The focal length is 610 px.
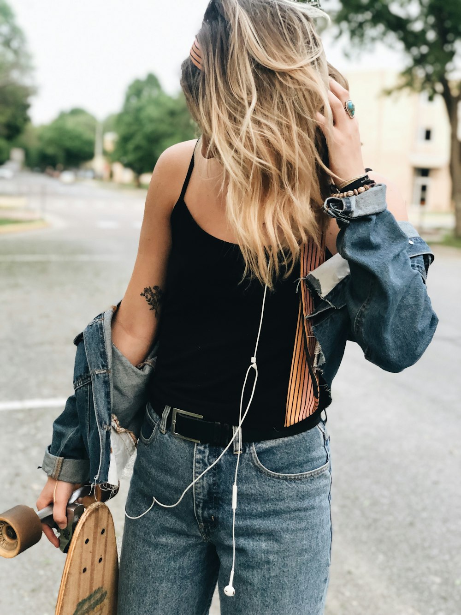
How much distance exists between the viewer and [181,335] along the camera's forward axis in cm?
138

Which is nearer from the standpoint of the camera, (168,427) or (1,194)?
(168,427)

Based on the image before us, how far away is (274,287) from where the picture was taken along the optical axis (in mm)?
1286

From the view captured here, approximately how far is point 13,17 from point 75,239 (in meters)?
25.0

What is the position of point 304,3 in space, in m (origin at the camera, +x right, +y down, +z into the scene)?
(0.15, -0.61, 1.23)

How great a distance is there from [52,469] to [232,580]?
50 centimetres

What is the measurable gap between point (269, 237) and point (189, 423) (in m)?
0.44

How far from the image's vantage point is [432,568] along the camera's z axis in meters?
2.88

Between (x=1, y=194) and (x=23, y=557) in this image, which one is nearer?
(x=23, y=557)

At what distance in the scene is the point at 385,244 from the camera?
1.15 metres

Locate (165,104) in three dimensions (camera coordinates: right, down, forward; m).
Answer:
(-5.37, -16.74, 50.62)

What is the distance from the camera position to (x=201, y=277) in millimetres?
1316

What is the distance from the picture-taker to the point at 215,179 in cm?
132

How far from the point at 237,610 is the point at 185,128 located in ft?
147

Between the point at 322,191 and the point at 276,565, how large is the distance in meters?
0.77

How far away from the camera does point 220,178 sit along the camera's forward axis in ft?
4.25

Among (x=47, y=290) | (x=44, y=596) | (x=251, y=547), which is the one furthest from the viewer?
(x=47, y=290)

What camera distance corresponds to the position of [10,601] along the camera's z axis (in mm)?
2549

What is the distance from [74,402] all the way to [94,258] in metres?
10.6

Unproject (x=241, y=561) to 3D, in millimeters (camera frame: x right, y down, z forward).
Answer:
(24, 529, 1283)

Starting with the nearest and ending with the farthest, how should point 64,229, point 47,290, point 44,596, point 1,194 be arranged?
1. point 44,596
2. point 47,290
3. point 64,229
4. point 1,194

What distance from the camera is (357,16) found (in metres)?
18.2
